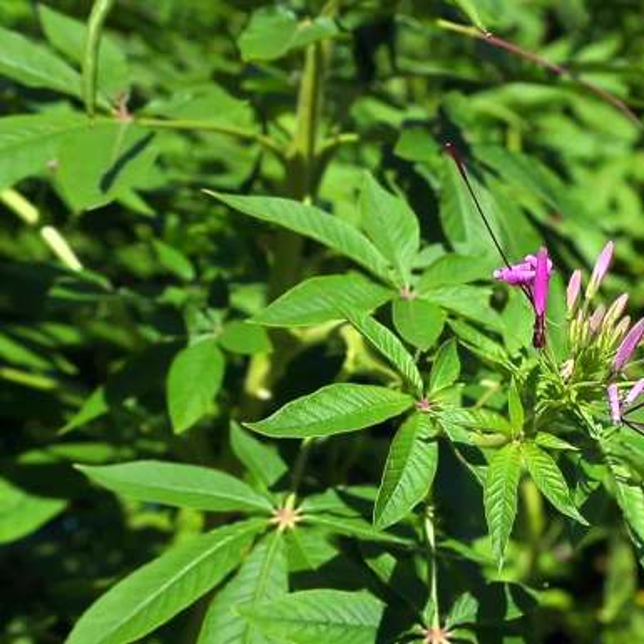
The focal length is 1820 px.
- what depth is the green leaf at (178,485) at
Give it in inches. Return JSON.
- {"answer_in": 23.9}
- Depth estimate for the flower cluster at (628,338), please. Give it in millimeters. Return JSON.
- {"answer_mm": 520}
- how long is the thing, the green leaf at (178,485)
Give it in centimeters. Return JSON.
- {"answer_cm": 6.5}
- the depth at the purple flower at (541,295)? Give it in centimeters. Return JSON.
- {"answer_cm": 52.6}
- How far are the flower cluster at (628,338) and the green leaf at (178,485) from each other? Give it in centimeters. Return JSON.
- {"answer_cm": 17.8}
